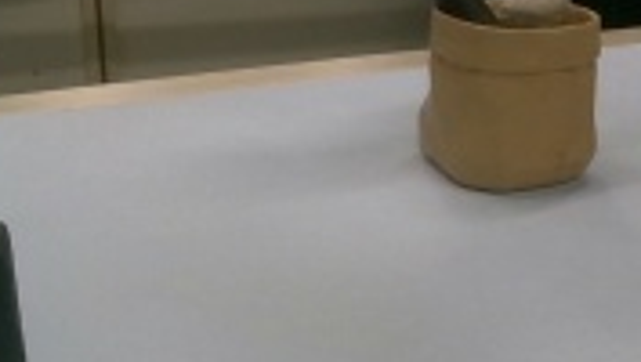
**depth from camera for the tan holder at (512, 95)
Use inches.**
13.8 inches

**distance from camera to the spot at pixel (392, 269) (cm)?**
30.6 centimetres

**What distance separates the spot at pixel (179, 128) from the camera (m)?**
0.426 metres

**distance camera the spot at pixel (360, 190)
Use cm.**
36.7 centimetres

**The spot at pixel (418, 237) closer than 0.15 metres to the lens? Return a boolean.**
false

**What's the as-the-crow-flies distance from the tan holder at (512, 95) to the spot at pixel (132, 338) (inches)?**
7.7 inches

